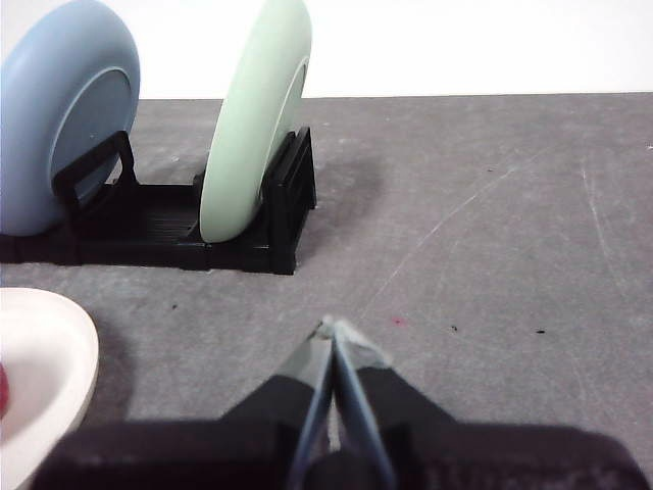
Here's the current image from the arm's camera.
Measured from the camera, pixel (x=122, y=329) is 31.2 cm away.
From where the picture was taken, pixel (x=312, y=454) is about 9.3 cm away.
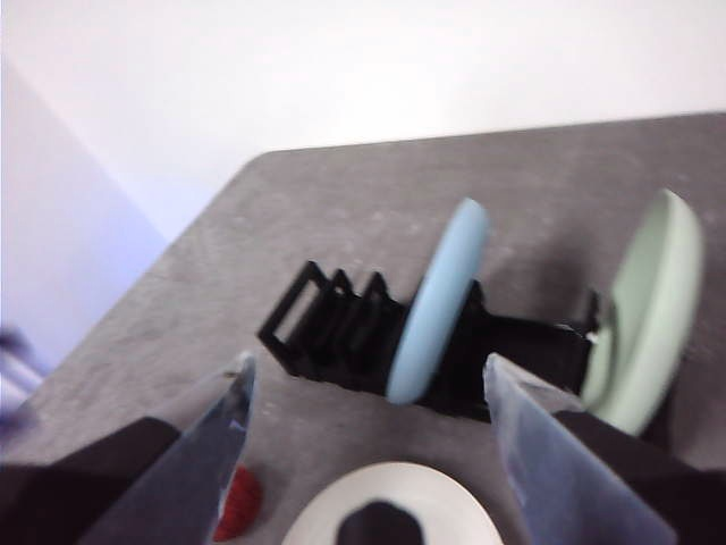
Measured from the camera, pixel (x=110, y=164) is 141.7 cm away.
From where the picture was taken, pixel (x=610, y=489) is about 7.9 cm away.
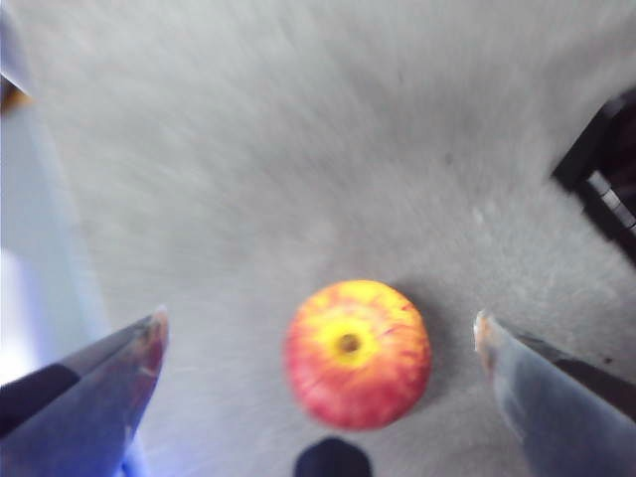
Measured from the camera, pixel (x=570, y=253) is 25.4 cm away.
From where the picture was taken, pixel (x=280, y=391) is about 25.0 cm away.
